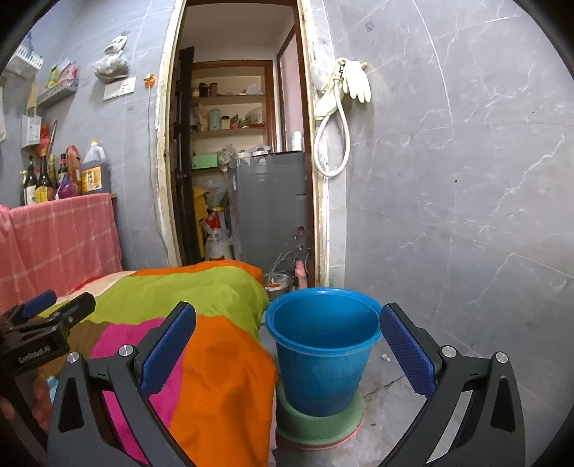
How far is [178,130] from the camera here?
1428 mm

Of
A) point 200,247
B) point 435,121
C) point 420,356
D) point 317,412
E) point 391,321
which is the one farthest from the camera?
point 200,247

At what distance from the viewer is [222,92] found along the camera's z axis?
186.5 cm

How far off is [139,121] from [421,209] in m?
1.13

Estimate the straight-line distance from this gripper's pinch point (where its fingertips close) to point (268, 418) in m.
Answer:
0.20

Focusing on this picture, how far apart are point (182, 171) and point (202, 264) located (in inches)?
51.09

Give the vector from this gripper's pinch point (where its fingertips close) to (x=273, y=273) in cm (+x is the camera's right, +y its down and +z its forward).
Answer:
(-7.2, 16.9, 119.2)

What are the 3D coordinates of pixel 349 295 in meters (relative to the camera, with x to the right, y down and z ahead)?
(0.170, 0.148, 0.546)

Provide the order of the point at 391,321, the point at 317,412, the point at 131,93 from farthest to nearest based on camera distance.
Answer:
the point at 131,93 → the point at 317,412 → the point at 391,321

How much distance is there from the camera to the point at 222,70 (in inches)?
68.51

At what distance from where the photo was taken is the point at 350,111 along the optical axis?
33.34 inches

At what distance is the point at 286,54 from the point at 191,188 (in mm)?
1515

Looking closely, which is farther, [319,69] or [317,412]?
[319,69]

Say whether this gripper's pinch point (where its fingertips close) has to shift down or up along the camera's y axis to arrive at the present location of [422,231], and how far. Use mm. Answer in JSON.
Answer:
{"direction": "up", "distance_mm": 61}

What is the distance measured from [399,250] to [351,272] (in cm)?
37.1

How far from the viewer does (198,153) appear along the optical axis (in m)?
1.95

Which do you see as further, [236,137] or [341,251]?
[236,137]

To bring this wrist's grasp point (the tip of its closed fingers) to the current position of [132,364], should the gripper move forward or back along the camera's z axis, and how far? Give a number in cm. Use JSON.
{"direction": "back", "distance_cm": 7.2}

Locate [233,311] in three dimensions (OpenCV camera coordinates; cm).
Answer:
(-8.0, 11.4, 32.6)

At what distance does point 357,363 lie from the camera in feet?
1.21

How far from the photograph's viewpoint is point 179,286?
16.63 inches

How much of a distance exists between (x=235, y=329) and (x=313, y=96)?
3.416 feet

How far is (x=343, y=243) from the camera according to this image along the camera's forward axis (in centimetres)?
108.3

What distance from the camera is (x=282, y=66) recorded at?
1.68 meters

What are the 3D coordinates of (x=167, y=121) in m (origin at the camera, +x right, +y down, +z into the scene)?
(-0.512, -0.514, 0.763)

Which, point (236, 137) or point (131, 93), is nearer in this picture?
point (131, 93)

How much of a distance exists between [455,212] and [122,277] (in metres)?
0.89
